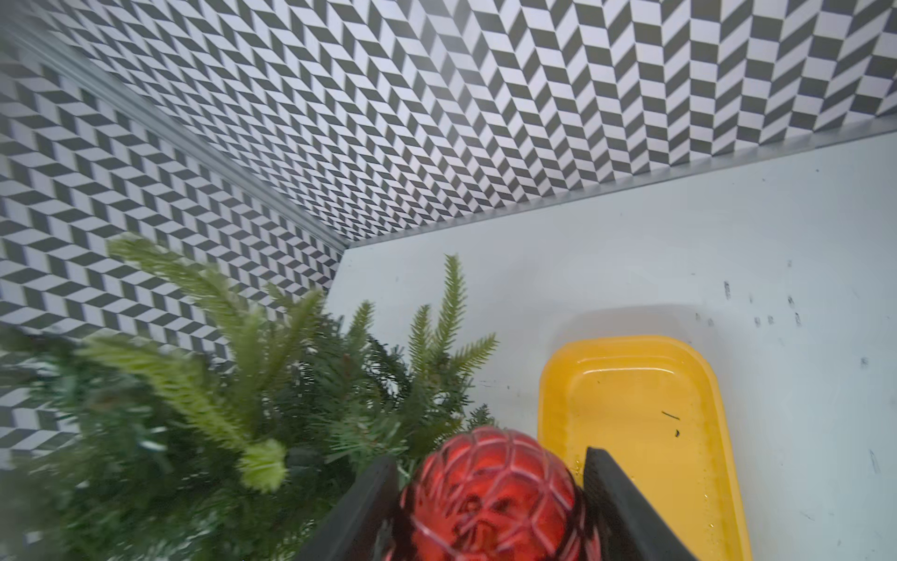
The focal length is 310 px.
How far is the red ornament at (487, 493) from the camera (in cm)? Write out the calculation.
Physical size: about 4.4 cm
Edges: (402, 493), (584, 493)
Size in pixels = 584 - 402 = 182 px
Depth = focal length * physical size / size in pixels = 310 * 4.4 / 182 = 7.5 cm
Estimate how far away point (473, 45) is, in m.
0.350
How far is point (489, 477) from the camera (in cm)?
7.3
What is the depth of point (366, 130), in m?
0.502
